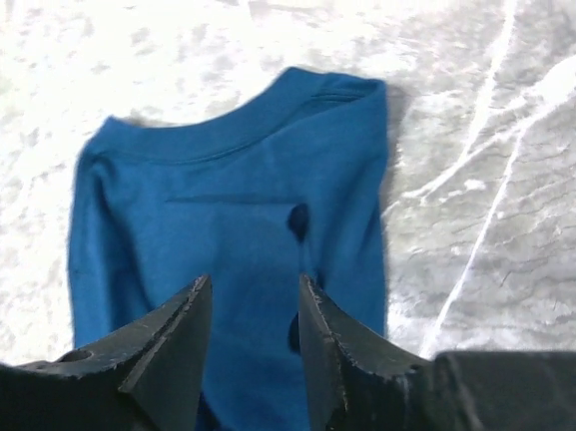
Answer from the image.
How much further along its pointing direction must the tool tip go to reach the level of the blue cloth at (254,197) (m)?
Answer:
0.089 meters
